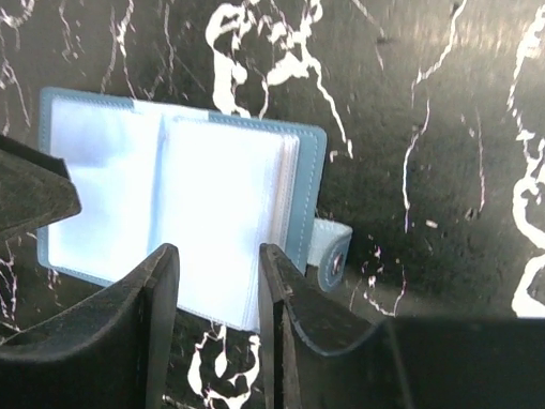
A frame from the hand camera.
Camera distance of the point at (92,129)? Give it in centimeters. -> About 23.7cm.
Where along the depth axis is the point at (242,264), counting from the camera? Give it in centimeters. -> Depth: 21.8cm.
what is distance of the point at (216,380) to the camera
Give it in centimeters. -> Around 25.2cm.
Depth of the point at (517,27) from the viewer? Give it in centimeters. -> About 17.2cm from the camera.
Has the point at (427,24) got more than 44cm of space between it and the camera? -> no
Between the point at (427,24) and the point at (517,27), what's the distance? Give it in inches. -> I get 1.2in.
